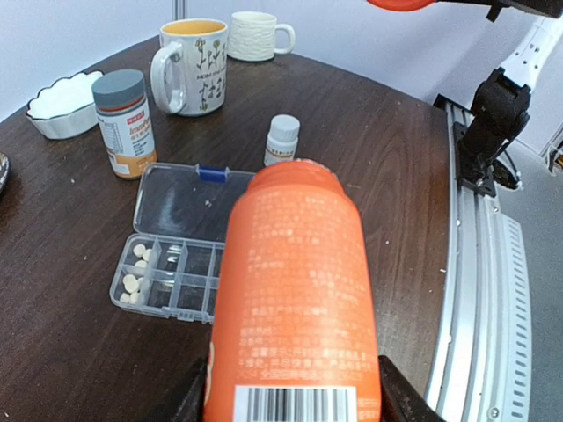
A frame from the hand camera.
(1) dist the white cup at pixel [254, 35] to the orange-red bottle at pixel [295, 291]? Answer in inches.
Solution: 21.8
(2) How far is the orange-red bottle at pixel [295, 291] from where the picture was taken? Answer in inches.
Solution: 2.9
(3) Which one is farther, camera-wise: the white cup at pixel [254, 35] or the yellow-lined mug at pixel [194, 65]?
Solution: white cup
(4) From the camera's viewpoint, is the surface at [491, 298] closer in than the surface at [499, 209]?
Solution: Yes.
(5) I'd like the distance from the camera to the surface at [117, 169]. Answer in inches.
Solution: 10.9
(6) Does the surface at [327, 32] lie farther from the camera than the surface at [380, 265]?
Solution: Yes.
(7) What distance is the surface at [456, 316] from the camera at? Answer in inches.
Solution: 9.7
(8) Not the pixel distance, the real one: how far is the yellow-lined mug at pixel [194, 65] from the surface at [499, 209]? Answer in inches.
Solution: 17.9
